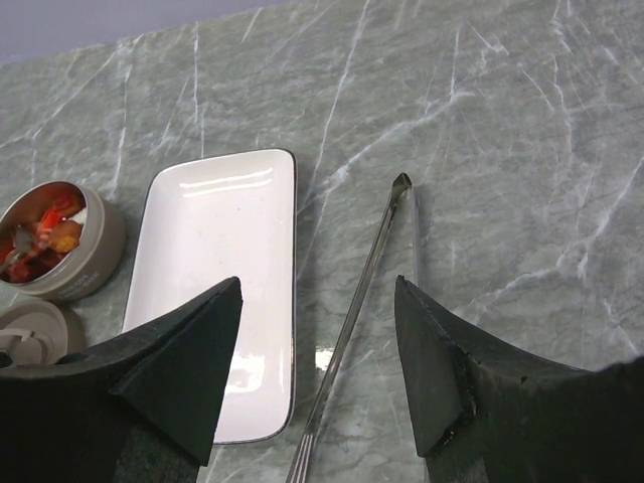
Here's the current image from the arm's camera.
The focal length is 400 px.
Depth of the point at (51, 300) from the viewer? 380 millimetres
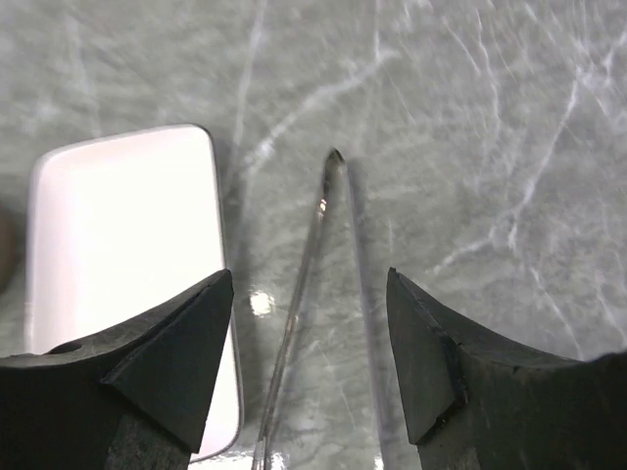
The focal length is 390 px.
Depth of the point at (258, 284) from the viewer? 309 millimetres
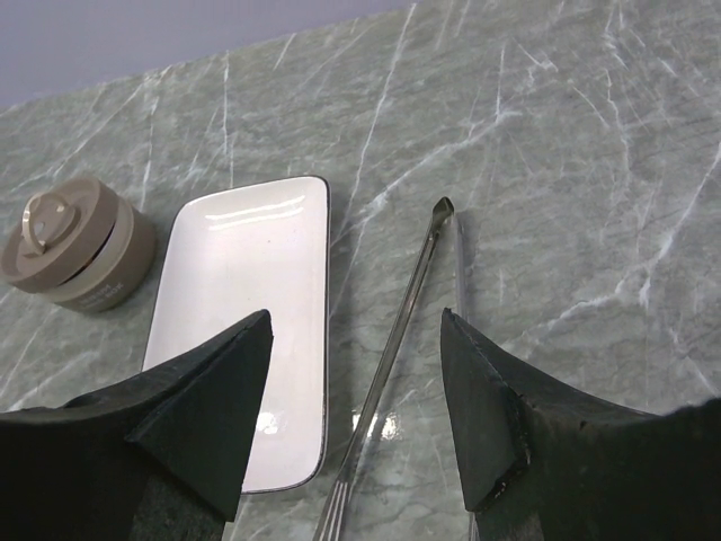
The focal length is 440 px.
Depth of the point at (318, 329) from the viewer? 324 millimetres
